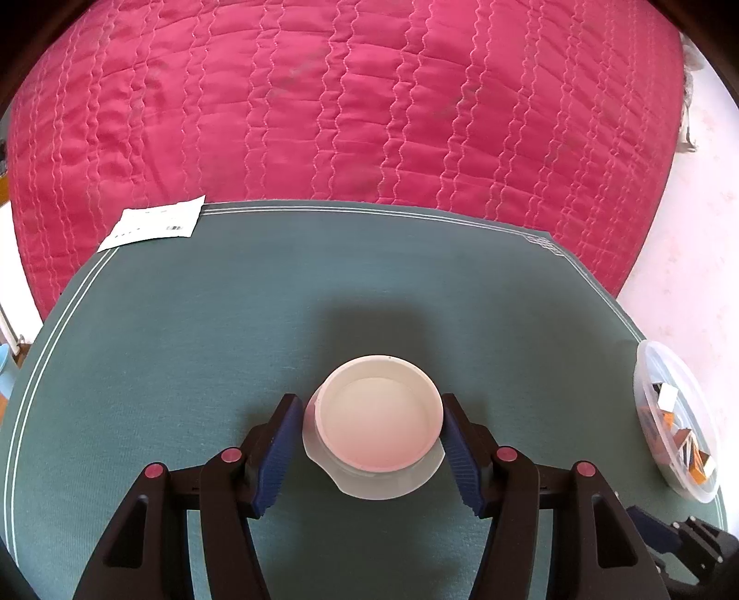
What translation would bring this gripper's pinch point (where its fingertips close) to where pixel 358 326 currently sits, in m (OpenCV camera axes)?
(-0.009, -0.033, 0.079)

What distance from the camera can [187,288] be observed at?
0.207 metres

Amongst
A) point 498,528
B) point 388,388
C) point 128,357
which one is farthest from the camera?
point 128,357

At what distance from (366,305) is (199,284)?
0.481 ft

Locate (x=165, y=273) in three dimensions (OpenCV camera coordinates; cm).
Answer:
(-19.5, -4.7, 21.5)

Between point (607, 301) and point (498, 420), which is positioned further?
point (607, 301)

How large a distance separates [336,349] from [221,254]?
0.163 m

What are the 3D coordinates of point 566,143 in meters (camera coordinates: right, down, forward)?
(0.366, -0.340, 0.361)

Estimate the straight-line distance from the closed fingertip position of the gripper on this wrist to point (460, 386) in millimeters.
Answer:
80

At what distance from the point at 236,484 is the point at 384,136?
16.61 inches

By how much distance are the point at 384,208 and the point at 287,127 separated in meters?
0.185

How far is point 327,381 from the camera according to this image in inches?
4.21

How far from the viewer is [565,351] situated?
23.2cm

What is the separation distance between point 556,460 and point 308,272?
0.250 meters

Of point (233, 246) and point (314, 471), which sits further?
point (233, 246)

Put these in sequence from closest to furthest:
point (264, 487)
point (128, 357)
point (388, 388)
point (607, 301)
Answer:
point (264, 487) → point (388, 388) → point (128, 357) → point (607, 301)

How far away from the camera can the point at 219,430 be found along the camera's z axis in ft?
0.431

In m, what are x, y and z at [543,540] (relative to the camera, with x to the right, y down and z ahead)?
(0.099, 0.125, 0.105)

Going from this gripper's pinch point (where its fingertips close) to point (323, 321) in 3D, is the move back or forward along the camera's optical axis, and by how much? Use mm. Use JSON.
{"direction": "forward", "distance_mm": 77}

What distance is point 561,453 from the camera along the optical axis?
0.494 ft

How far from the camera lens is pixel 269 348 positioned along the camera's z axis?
17.9 centimetres

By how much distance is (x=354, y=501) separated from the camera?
4.70 inches

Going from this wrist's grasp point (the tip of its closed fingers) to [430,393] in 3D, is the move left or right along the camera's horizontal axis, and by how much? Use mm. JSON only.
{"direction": "right", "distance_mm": 23}

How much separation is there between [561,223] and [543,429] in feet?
1.697

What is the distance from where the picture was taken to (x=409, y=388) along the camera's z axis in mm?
109

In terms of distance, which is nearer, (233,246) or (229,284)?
(229,284)

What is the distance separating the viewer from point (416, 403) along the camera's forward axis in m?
0.106
